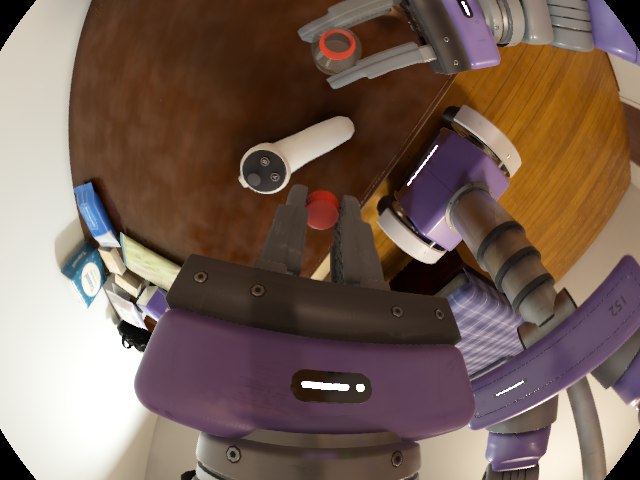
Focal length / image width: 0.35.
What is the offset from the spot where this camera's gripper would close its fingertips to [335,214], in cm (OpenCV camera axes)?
(0.9, 0.5, -0.8)

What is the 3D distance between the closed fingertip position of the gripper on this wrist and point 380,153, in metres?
0.140

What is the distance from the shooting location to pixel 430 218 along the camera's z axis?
0.659m

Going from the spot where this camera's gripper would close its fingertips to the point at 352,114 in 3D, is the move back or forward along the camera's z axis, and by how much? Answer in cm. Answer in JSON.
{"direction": "forward", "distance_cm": 6.5}

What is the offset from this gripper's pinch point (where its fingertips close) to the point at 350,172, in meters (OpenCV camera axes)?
(0.036, -0.060, 0.109)

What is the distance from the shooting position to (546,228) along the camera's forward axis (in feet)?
3.424

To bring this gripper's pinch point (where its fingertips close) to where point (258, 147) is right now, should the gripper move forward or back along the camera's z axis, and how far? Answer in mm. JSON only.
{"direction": "forward", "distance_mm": 60}

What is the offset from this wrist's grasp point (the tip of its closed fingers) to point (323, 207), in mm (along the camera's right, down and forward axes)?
(1, 1, -11)

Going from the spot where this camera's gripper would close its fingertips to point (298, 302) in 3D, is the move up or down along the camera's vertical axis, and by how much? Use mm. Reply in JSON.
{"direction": "down", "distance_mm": 39}

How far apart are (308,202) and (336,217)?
0.021 metres

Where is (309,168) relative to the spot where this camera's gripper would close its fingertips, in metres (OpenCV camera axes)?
(-0.014, -0.064, 0.108)

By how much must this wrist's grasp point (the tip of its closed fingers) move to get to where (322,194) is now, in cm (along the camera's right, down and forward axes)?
(0.1, -0.7, -1.0)

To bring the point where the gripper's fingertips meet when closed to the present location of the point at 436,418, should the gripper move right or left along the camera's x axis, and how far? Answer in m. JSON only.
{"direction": "right", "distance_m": 0.029}

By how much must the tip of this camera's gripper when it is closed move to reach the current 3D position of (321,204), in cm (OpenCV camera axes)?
(0.0, 0.0, -1.2)

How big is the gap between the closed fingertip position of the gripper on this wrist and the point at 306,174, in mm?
128

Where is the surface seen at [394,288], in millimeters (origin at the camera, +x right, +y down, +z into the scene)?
(452, 294, 1287)

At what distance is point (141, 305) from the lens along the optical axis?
1.212 feet

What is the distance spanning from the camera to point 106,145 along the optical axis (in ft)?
0.722

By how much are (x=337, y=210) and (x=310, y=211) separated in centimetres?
1.7

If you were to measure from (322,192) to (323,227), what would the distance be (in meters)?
0.024
